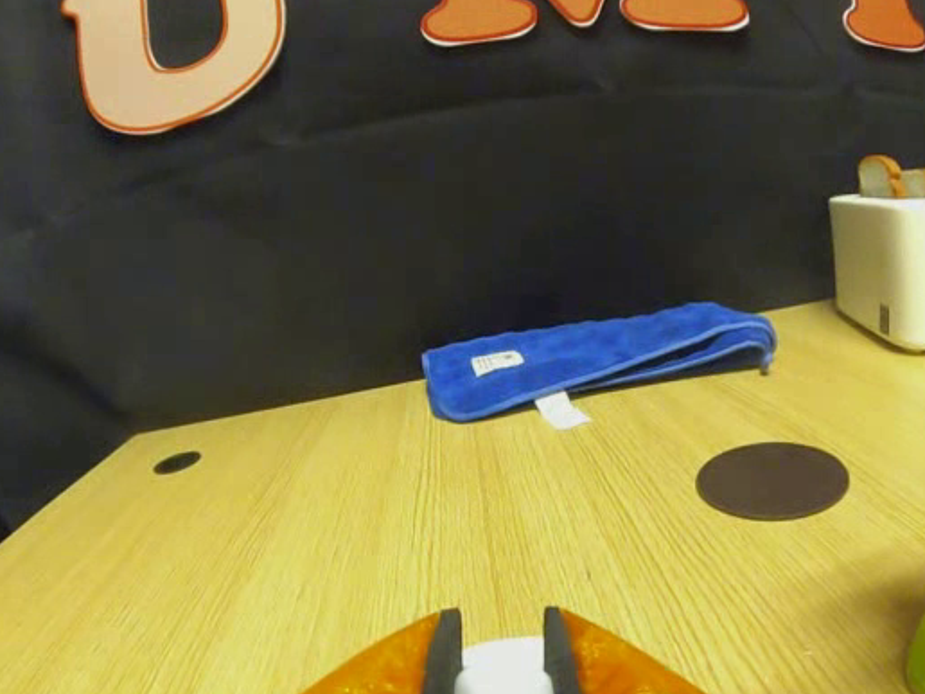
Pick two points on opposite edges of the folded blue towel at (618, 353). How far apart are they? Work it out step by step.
Real span ≈ 36.0 cm
Edges: (427, 388), (774, 326)
Span in pixels = √((774 - 427)² + (388 - 326)²) = 352 px
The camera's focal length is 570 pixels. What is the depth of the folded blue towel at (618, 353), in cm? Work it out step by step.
Depth = focal length × real span / span in pixels = 570 × 36.0 / 352 = 58.3 cm
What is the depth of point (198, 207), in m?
0.565
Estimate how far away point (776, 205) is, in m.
0.579
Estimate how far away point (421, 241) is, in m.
0.614
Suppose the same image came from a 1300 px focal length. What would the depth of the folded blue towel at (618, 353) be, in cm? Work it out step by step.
Depth = focal length × real span / span in pixels = 1300 × 36.0 / 352 = 133.0 cm
